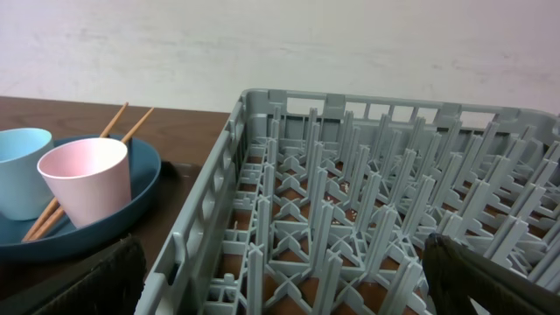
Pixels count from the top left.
I need to center on the pale pink cup at column 82, row 167. Shift left or right? -> left
Left or right: where is the dark blue plate at column 66, row 241 relative to the jaws? -> left
How far is the light blue cup at column 26, row 143 displaced sideways from the gripper fingers? -> left by 0.281 metres
In the direction the gripper is pointing, how far off is the light blue cup at column 26, row 143? -> around 0.217 metres
